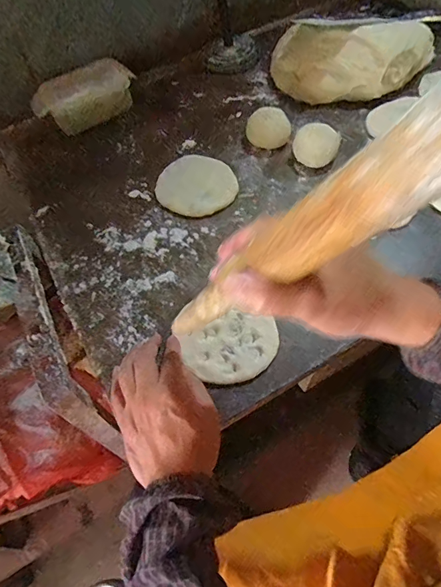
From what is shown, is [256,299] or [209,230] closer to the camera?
[256,299]

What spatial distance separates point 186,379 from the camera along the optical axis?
0.388 meters

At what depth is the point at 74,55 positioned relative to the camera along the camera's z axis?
2.136ft

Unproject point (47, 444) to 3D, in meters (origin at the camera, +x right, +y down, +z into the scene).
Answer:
(-0.227, 0.199, 0.525)

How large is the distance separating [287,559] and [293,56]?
68.6 cm

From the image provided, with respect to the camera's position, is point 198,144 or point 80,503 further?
point 80,503

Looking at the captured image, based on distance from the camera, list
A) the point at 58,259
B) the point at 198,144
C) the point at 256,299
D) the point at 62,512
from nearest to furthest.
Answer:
1. the point at 256,299
2. the point at 58,259
3. the point at 198,144
4. the point at 62,512

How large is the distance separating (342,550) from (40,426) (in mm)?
400

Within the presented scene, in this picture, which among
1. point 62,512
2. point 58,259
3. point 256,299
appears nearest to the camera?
point 256,299

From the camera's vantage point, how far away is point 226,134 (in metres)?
0.624

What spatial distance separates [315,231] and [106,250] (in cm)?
36.6

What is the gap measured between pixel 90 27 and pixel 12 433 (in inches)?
24.46

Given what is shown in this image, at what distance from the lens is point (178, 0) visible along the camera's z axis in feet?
2.109

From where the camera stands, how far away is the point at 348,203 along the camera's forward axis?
0.623ft

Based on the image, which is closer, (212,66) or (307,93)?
(307,93)

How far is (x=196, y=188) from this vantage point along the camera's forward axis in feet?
1.817

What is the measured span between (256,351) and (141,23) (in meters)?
0.579

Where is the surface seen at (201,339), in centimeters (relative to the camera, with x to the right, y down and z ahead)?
(-2.1, 5.0, 43.8)

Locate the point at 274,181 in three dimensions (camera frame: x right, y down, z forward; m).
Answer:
(0.076, -0.159, 0.567)

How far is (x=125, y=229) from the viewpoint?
0.532 metres

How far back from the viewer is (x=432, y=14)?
68.8cm

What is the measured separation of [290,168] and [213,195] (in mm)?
122

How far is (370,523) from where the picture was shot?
49.7 centimetres
